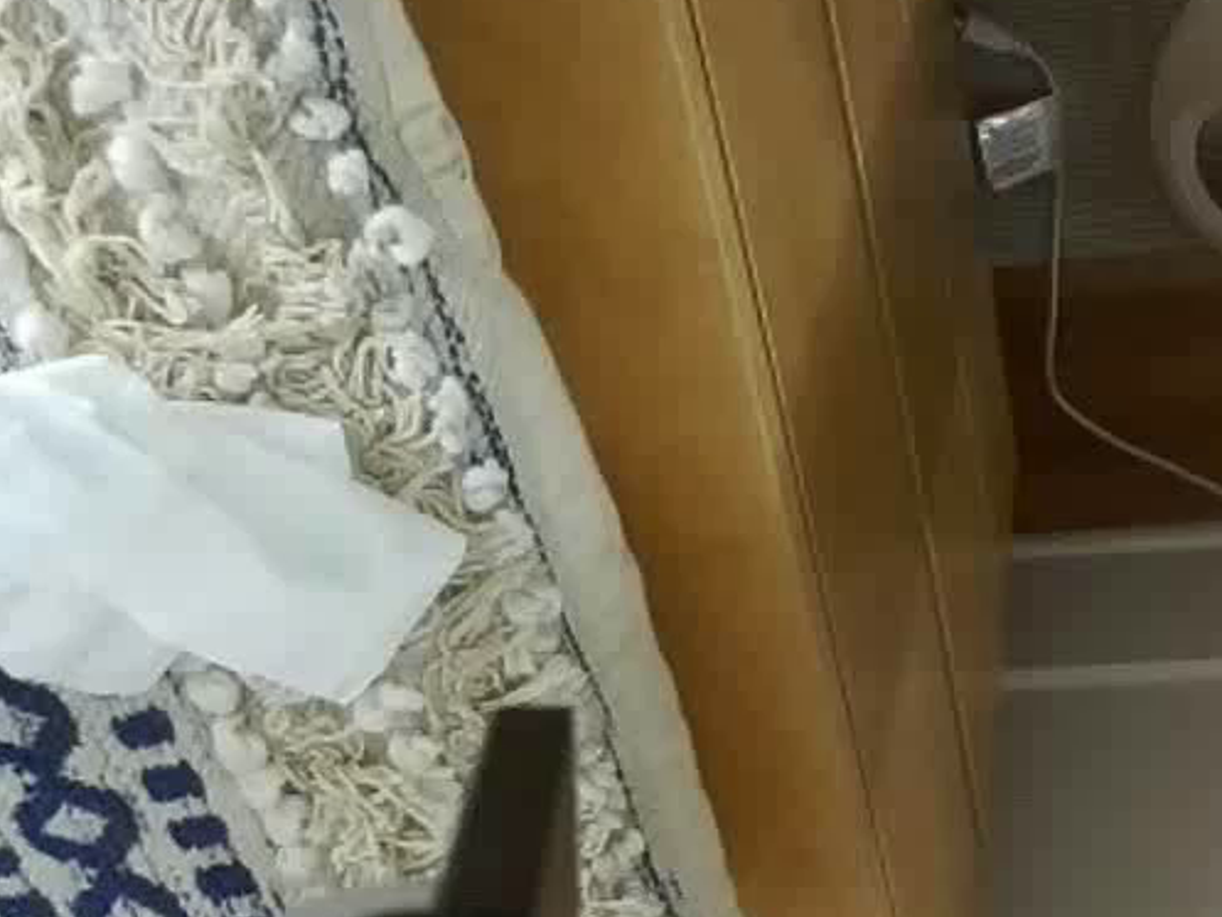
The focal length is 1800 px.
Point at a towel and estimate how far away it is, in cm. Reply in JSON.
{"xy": [47, 527], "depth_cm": 43.4}
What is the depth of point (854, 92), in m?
0.821
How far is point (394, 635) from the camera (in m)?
0.477
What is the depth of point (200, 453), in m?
0.442
